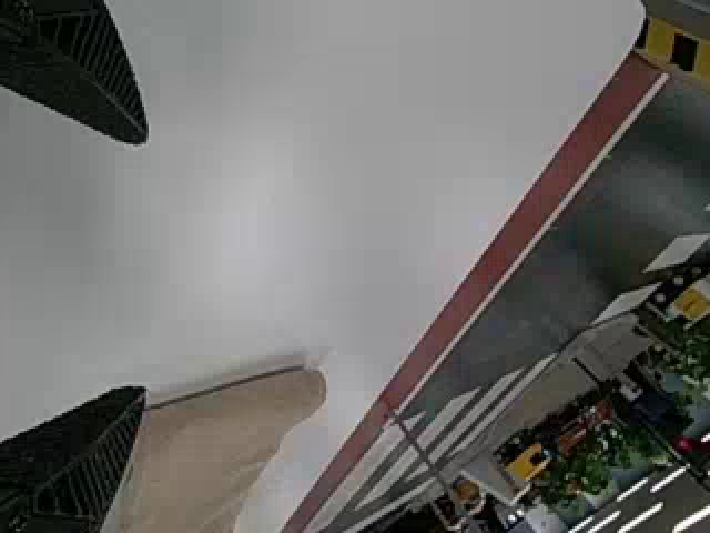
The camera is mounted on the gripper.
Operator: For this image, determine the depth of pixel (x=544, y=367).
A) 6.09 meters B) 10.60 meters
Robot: A)
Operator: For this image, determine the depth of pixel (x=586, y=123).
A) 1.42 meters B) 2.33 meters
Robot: B)
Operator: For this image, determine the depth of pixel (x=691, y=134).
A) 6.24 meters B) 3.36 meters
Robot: B)
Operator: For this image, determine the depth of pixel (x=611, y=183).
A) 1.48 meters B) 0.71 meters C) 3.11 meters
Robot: C)
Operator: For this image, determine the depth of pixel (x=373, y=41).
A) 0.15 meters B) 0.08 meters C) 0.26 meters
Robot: C)
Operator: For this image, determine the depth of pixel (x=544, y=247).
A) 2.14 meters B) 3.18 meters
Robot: B)
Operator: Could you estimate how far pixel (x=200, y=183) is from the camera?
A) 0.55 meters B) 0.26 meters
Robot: B)
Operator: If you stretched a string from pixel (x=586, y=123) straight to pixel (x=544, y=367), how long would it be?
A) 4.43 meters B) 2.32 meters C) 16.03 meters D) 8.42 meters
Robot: A)
